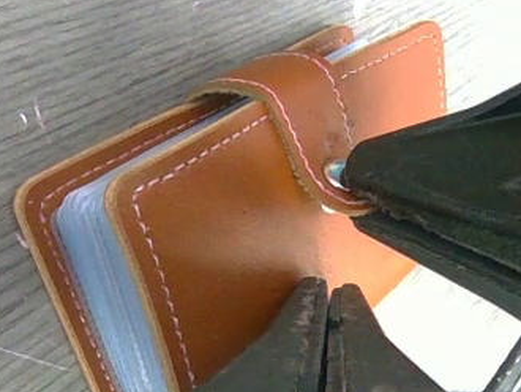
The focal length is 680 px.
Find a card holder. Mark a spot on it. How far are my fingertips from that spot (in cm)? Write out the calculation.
Where the fingertips would meet: pixel (319, 295), depth ≈ 14.9 cm
Card holder: pixel (217, 220), depth ≈ 11.9 cm
Ahead = object depth − fingertip depth = 11.9 − 14.9 = -3.0 cm
Right of the fingertips ≈ -1.7 cm
Down from the fingertips ≈ -1.7 cm
Total distance = √(ahead² + right² + down²) = √((-3.0)² + (-1.7)² + (-1.7)²) = 3.8 cm
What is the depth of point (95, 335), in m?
0.126
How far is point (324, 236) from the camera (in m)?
0.146
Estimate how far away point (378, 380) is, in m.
0.089
